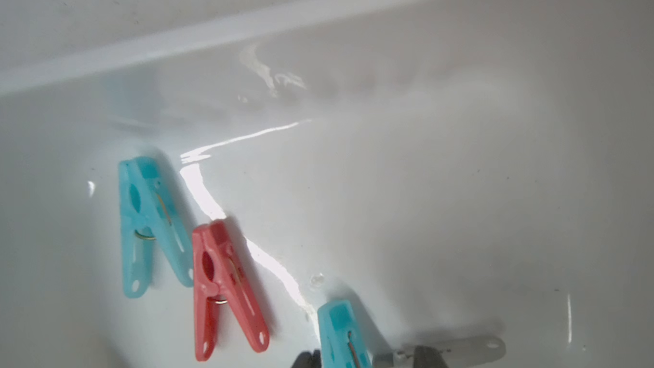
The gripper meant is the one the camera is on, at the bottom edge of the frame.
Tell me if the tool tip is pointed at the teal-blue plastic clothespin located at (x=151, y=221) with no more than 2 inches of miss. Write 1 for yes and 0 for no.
0
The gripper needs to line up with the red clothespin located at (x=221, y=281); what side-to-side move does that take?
2.1 inches to the left
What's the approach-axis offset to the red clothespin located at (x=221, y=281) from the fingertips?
1.6 inches
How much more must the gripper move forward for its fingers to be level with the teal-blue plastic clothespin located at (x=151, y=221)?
2.0 inches
